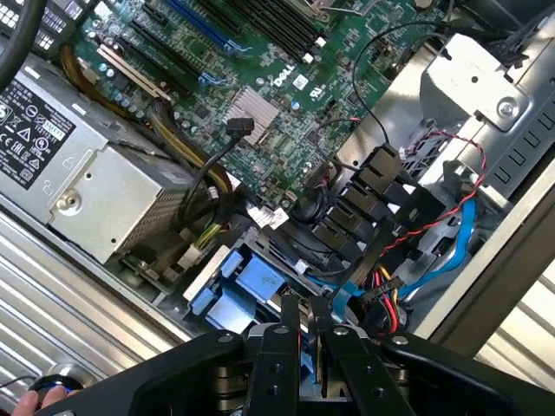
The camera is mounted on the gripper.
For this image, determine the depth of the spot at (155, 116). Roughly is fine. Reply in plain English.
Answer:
The spot at (155, 116) sits 27cm from the camera.
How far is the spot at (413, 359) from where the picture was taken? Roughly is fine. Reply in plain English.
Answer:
From the viewpoint of this photo, the spot at (413, 359) is 10cm away.
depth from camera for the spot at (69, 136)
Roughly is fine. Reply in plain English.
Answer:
Seen from the camera, the spot at (69, 136) lies at a depth of 21cm.
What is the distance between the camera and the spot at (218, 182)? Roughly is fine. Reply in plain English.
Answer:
From where the picture was taken, the spot at (218, 182) is about 29cm away.
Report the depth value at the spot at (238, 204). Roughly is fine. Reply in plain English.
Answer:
The spot at (238, 204) has a depth from the camera of 31cm.
